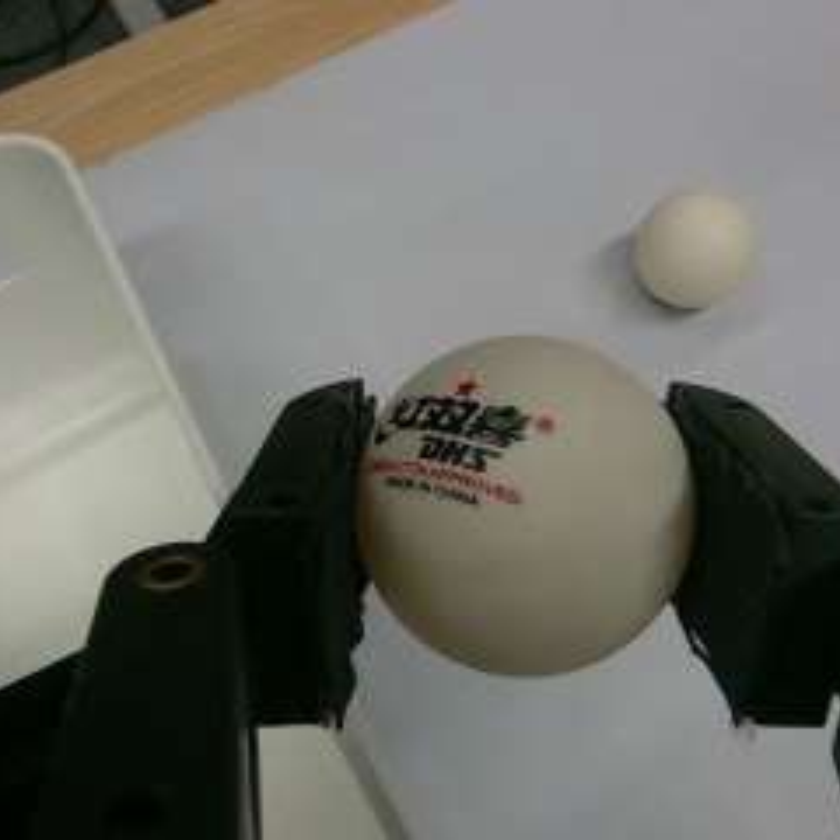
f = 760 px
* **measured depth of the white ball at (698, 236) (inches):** 10
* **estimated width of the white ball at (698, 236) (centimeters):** 4
